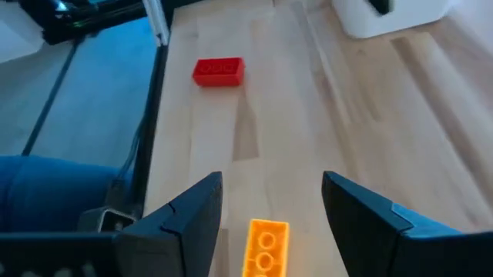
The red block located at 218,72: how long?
close to 6.8 centimeters

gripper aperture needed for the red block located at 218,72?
3.7 centimeters, roughly.

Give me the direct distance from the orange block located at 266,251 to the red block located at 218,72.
Approximately 22.3 centimeters.

